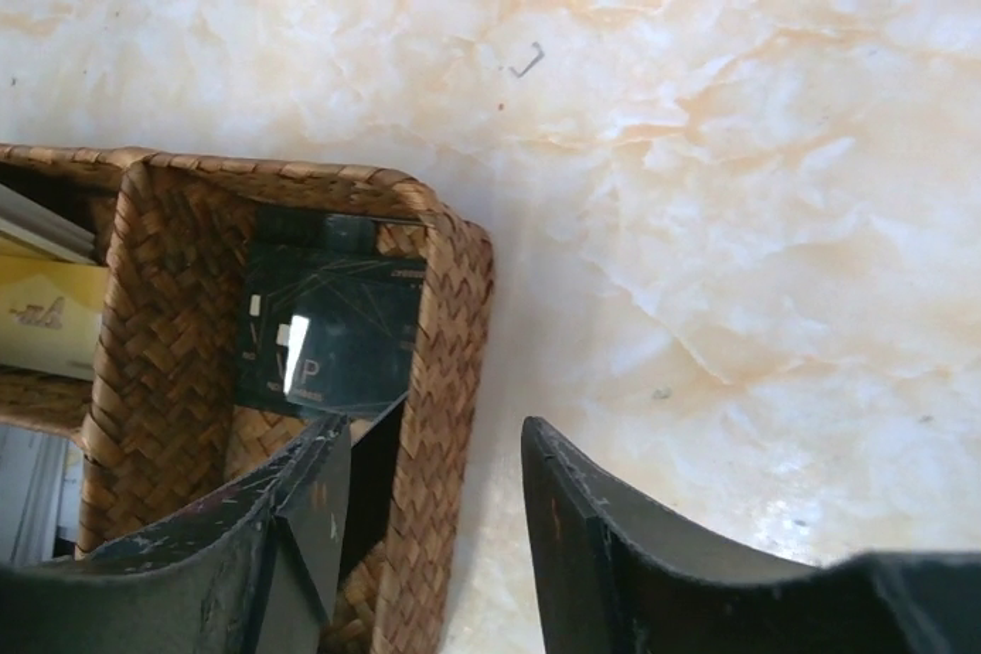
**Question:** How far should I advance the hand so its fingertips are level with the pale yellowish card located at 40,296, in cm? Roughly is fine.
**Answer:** 13 cm

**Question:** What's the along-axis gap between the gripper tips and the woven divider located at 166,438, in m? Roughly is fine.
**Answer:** 0.04 m

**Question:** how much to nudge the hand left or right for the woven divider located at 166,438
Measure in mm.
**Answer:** Left: 103 mm

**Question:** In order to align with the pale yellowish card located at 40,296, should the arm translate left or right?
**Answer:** Left

